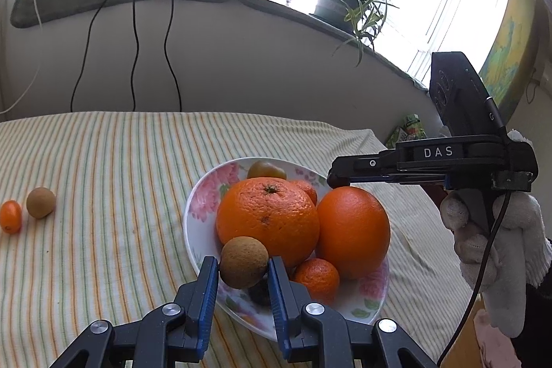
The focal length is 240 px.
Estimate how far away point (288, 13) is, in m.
0.371
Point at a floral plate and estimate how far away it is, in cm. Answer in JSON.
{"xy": [205, 203], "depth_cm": 18.1}
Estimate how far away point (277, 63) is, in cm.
45.5
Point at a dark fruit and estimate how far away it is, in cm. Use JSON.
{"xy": [259, 293], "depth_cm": 14.0}
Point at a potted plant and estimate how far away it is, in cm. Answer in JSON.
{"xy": [346, 6], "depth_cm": 33.8}
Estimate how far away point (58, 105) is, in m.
0.335
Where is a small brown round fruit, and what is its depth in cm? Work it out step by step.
Position in the image: (243, 262)
Edges: (241, 289), (247, 236)
Apparent span = sqrt((247 - 241)^2 + (289 - 236)^2) = 53 px
Actual span ≈ 2.7 cm
Distance = focal length * actual span / apparent span = 240 * 2.7 / 53 = 12.2 cm
